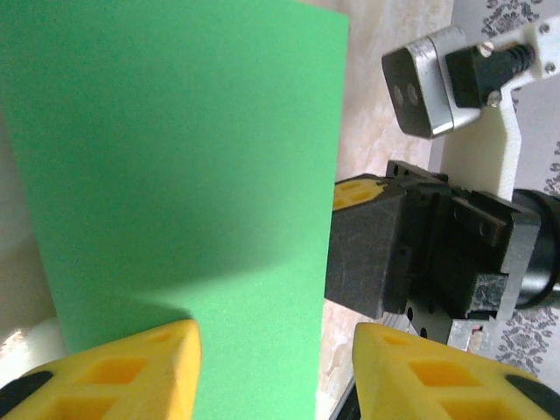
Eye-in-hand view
Q1. How much more distant from the viewpoint is pixel [540, 330] than pixel [182, 133]? [m]
A1. Measured from the camera, pixel [540, 330] sits behind pixel [182, 133] by 0.542 metres.

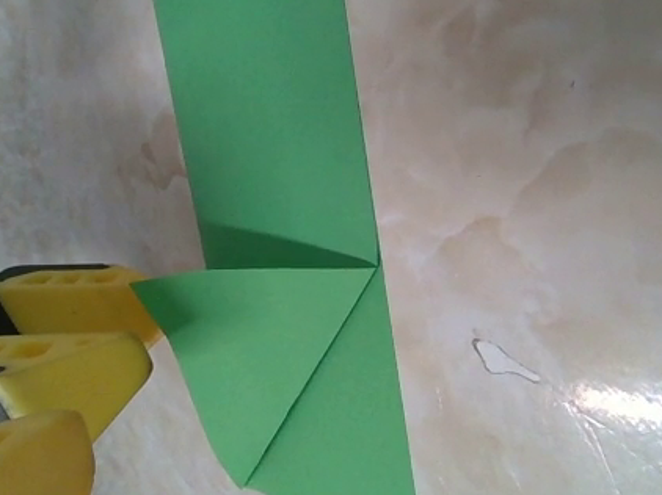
Q2. How much more distant from the viewpoint is pixel [360, 132] than pixel [554, 392]? [m]
A2. Measured from the camera, pixel [360, 132] sits behind pixel [554, 392] by 0.028 metres.

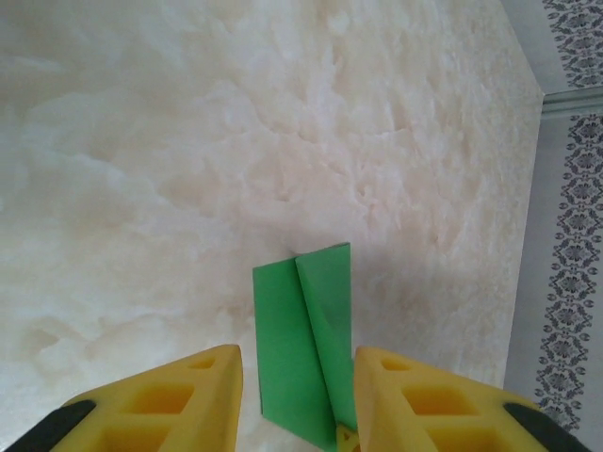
Q3. How much more distant from the viewpoint is pixel [174, 346] than pixel [148, 389]? [m]
A3. Measured from the camera, pixel [174, 346] sits behind pixel [148, 389] by 0.121 metres.

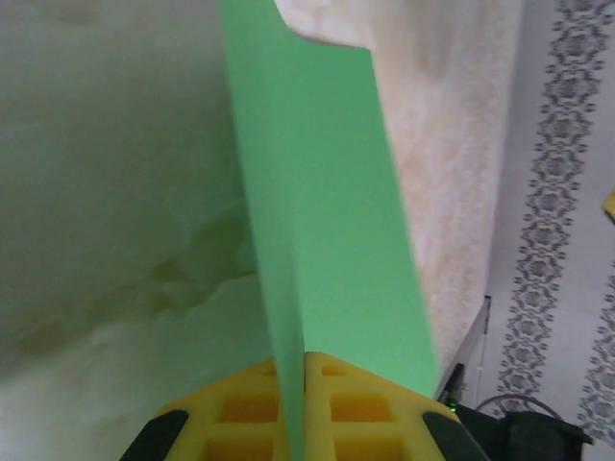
Q4. How much more distant from the viewpoint is pixel [385, 48] than pixel [47, 191]? [m]
A4. Measured from the camera, pixel [385, 48] sits behind pixel [47, 191] by 0.126 metres.

